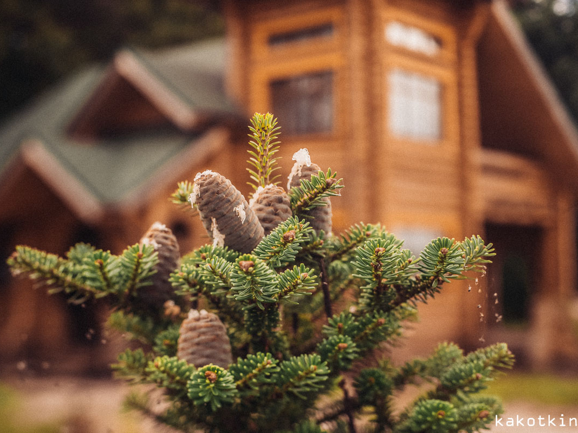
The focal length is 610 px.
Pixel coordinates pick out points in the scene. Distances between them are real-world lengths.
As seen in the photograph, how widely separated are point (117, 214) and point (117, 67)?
3.00m

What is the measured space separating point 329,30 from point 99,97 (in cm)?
426

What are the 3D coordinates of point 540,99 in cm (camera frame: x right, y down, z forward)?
(486, -227, 1172)

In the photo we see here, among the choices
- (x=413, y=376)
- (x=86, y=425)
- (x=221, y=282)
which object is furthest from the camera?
(x=86, y=425)

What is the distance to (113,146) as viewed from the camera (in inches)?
442

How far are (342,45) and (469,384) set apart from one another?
9.31 metres

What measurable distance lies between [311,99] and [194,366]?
9.51 m

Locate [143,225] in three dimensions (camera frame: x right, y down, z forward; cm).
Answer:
(-235, 14, 994)

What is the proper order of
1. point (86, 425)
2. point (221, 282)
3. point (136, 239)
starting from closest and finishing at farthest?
point (221, 282), point (86, 425), point (136, 239)

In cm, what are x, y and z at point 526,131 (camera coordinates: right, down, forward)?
(513, -184, 1306)

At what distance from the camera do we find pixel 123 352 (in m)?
1.46

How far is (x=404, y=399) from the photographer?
7.11 meters

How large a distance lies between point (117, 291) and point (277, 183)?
44 centimetres

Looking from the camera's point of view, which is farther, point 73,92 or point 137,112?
point 73,92

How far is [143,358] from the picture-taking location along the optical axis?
1.43 m

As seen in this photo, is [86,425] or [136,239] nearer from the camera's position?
[86,425]

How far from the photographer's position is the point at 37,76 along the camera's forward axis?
18.3 m

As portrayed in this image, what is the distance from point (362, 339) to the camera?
130cm

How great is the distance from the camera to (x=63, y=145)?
10.8 metres

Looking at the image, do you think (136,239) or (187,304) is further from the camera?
(136,239)

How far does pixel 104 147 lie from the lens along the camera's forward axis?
11198 millimetres

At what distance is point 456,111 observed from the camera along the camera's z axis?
37.0 ft

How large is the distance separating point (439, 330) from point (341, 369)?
31.8 feet
